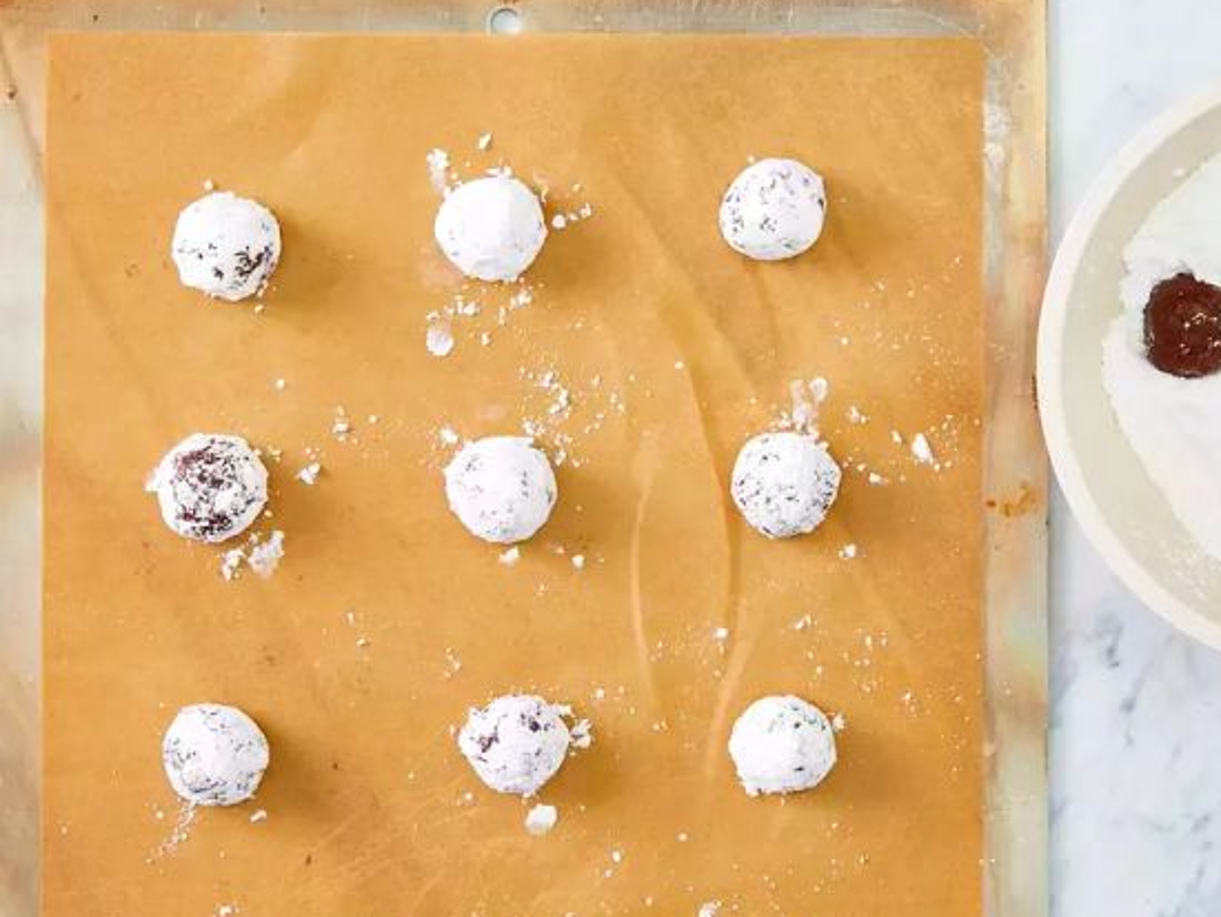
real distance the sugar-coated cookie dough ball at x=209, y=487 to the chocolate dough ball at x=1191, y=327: 12 in.
